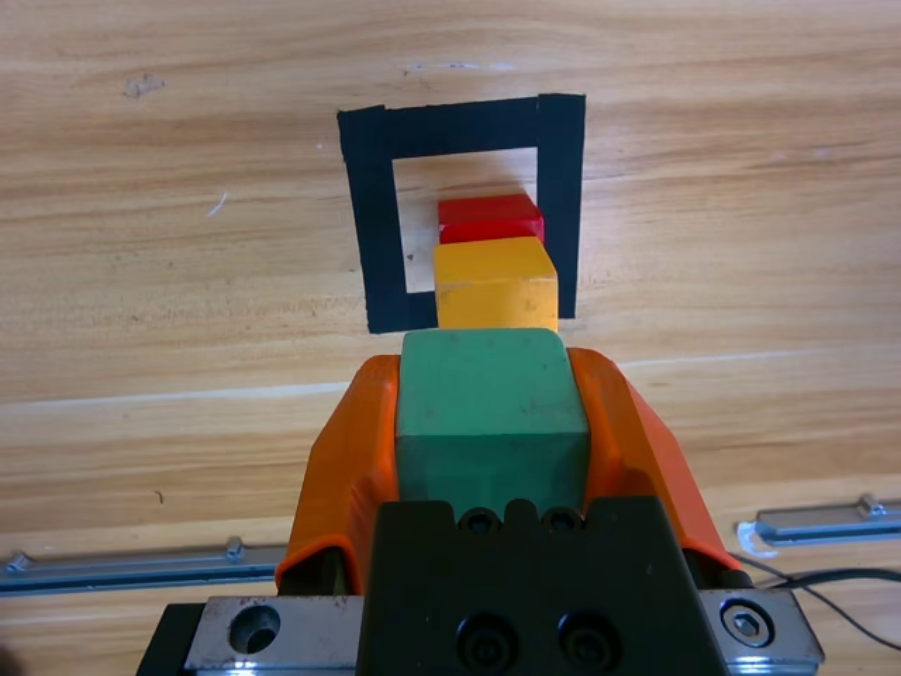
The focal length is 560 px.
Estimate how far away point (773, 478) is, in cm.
32.8
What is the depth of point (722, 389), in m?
0.297
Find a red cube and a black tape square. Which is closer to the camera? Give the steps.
Red cube: at (489, 220), depth ≈ 21.2 cm
Black tape square: at (369, 211), depth ≈ 24.7 cm
Comparison: 21.2 < 24.7
Closer to the camera: red cube
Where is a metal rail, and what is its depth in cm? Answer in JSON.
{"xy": [128, 568], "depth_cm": 33.3}
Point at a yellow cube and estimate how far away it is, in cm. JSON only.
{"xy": [492, 286], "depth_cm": 18.2}
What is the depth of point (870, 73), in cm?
22.5
